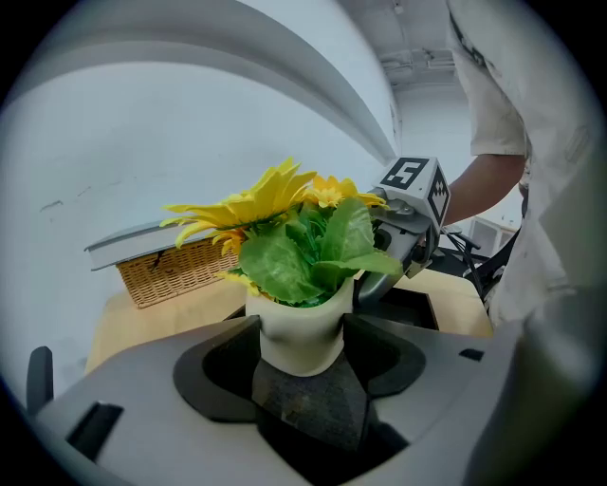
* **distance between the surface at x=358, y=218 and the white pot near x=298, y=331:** 9 cm.
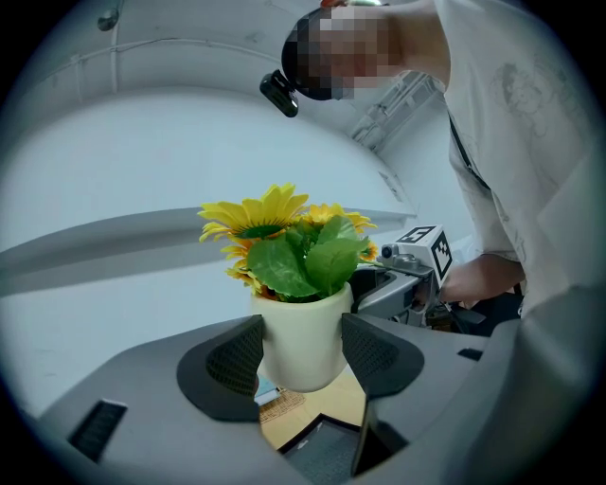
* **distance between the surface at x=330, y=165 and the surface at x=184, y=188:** 104 cm.
